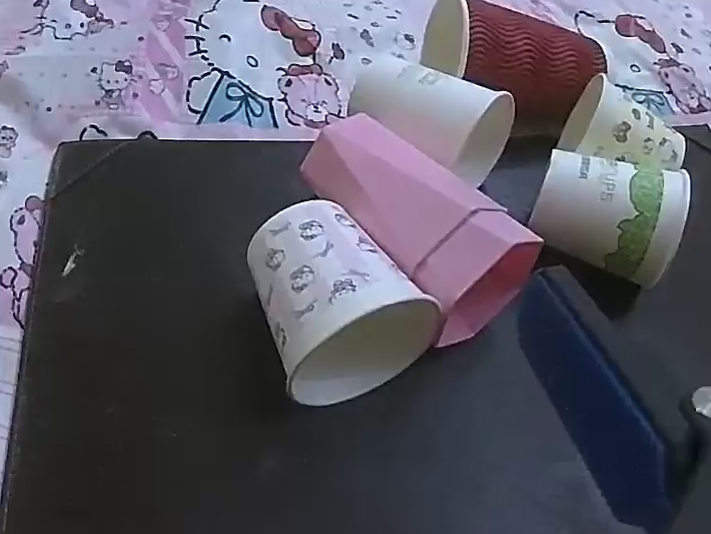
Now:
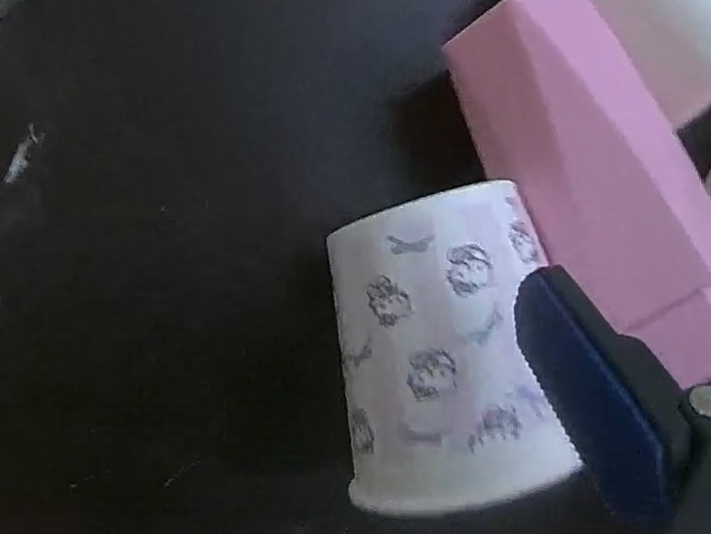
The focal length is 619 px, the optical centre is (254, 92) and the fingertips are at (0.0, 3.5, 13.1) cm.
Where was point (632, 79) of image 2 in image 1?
[404, 146]
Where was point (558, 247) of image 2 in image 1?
[373, 230]
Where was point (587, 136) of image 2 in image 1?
[377, 175]
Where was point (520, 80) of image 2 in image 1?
[337, 166]
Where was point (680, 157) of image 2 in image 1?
[445, 173]
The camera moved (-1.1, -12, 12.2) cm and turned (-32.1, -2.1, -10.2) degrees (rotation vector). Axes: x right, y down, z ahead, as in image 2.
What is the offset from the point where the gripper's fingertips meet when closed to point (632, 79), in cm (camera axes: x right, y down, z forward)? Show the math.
Same point in image 1: (404, 146)
Lens distortion: noticeable, but triangulation still works here
With the camera's turn undone = (404, 146) rotated by (32.1, 2.1, 10.2) degrees = (466, -191)
Disparity in y = -191 - 79 = -270 px
Pixels from centre = -191 - 92 = -283 px
Depth = (focal length * move down - pixels from centre * move ahead) / disparity = (619 * (-12) - (-283) * 12.2) / (-270) = (-7428 - (-3452.6)) / (-270) = -3975.4 / (-270) = 14.7 cm
Right of the camera ~ 10.4 cm
Down from the camera ~ -0.4 cm
From the fingertips = (right, down, depth) - fingertips = (10.4, -0.4, 14.7) - (0.0, 3.5, 13.1) = (10.4, -3.9, 1.6) cm
Is that point where the fingertips would close? no
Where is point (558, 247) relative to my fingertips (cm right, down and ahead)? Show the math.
Same point in image 1: (373, 230)
Lens distortion: noticeable, but triangulation still works here
With the camera's turn undone = (373, 230) rotated by (32.1, 2.1, 10.2) degrees = (406, -103)
Disparity in y = -103 - 247 = -350 px
Pixels from centre = -103 - 92 = -195 px
Depth = (focal length * move down - pixels from centre * move ahead) / disparity = (619 * (-12) - (-195) * 12.2) / (-350) = (-7428 - (-2379)) / (-350) = -5049 / (-350) = 14.4 cm
Right of the camera ~ 8.0 cm
Down from the camera ~ 4.1 cm
From the fingertips = (right, down, depth) - fingertips = (8.0, 4.1, 14.4) - (0.0, 3.5, 13.1) = (8.0, 0.6, 1.3) cm
Is that point where the fingertips would close? no
